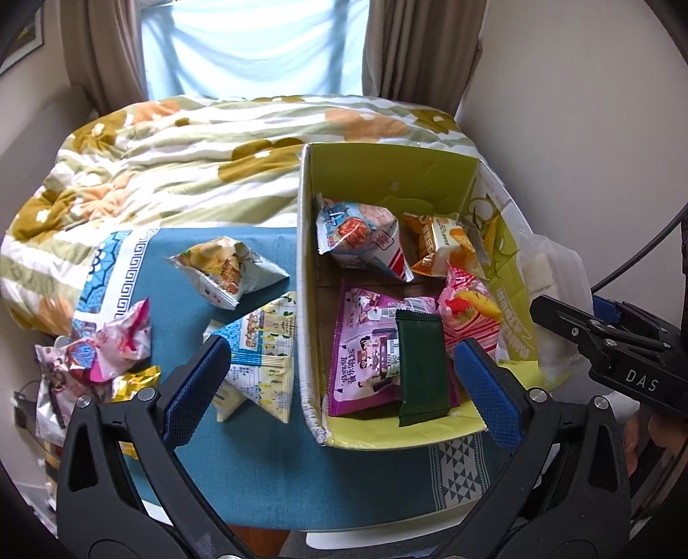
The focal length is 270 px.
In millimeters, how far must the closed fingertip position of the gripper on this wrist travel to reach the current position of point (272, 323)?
120

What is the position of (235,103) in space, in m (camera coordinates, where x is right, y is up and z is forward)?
(-0.472, 0.704, 0.944)

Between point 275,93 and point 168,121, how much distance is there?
2.132 ft

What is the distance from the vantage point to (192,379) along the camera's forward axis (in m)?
0.073

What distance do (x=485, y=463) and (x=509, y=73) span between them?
4.273 ft

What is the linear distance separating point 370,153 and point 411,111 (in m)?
0.986

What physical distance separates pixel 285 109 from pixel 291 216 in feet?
1.893

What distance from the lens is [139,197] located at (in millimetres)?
651

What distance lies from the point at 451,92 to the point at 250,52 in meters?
1.102

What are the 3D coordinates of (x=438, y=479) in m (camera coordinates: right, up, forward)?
(0.107, -0.241, 0.206)

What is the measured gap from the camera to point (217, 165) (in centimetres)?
73.9

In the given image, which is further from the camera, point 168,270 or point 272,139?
point 272,139

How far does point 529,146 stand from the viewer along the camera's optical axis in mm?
756

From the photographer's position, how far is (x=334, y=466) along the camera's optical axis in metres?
0.217

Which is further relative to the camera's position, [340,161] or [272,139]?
[272,139]

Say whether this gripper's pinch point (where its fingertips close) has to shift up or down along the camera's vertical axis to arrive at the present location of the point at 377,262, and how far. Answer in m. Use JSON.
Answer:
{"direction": "up", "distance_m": 0.035}

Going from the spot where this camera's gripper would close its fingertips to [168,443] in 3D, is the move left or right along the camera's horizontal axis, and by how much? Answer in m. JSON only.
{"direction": "left", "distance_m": 0.049}

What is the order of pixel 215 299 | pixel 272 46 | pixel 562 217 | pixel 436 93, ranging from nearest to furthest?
1. pixel 215 299
2. pixel 562 217
3. pixel 272 46
4. pixel 436 93

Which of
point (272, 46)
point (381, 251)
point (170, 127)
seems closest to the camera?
point (381, 251)

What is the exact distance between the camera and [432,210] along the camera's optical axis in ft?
1.274

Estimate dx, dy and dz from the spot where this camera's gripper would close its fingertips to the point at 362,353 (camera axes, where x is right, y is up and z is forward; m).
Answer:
(0.017, -0.040, 0.079)

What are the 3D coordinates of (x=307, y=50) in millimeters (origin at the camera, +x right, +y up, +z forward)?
(-189, 1125, 1058)

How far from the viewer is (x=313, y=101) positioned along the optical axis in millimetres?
1002

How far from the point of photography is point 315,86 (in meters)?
1.234

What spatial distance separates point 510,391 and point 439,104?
61.15 inches

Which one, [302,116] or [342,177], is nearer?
[342,177]

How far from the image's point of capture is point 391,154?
31.7 cm
